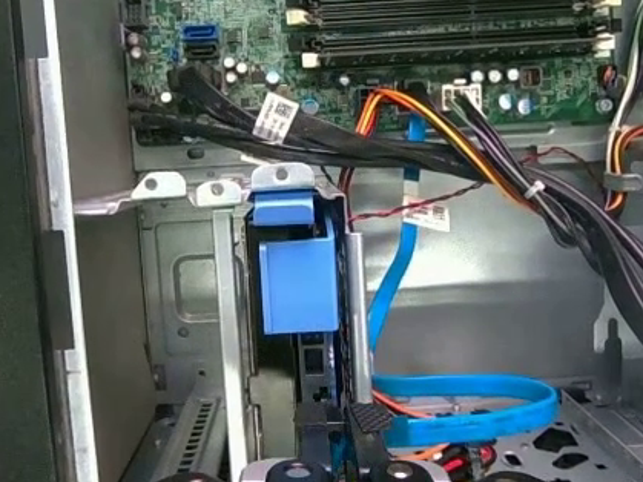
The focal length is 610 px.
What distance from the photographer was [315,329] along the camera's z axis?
0.17 metres

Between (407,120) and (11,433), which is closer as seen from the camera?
(11,433)

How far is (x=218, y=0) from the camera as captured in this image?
0.29 m

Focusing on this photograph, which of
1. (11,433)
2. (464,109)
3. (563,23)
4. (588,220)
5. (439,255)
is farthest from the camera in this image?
(439,255)

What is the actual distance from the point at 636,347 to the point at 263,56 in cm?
22.3

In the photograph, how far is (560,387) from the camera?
347 mm

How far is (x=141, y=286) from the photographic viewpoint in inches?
12.73

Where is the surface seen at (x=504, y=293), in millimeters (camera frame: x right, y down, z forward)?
(100, 29, 341)

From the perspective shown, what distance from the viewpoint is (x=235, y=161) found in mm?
319

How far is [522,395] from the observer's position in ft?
0.65

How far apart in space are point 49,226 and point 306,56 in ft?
0.53

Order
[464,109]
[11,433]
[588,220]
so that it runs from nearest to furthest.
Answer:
[11,433] → [588,220] → [464,109]

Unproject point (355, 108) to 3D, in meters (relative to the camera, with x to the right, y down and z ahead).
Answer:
(0.017, -0.067, 0.304)

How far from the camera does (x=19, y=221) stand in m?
0.15

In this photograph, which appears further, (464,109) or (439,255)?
(439,255)

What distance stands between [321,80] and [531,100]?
107 millimetres

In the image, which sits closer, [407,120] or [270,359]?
[270,359]

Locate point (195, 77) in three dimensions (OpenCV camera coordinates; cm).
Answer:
(-5.2, -6.8, 24.8)

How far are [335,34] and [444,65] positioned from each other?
5.6 cm

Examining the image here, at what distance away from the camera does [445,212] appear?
0.28 m

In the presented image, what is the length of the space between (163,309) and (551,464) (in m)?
0.20

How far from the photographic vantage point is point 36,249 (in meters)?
0.15

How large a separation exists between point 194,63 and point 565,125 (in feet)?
0.63
